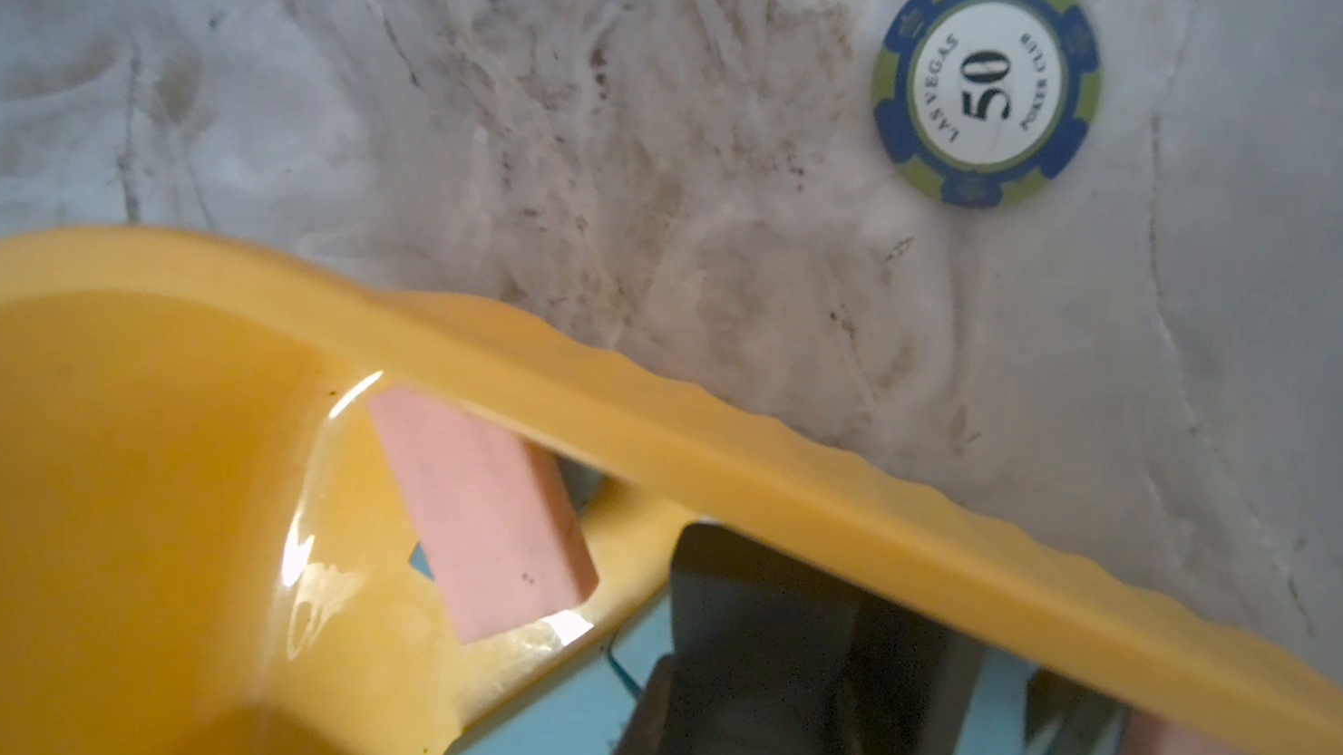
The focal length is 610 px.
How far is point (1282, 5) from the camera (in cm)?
10.7
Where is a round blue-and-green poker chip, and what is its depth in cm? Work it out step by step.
Position in the image: (986, 70)
Opposite edges: (882, 47), (1091, 119)
Size in pixels = sqrt((1091 - 882)**2 + (119 - 47)**2) = 221 px
Physical size ~ 3.9 cm
Depth = focal length * physical size / size in pixels = 610 * 3.9 / 221 = 10.8 cm
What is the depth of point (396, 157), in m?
0.120
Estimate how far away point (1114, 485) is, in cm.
12.0
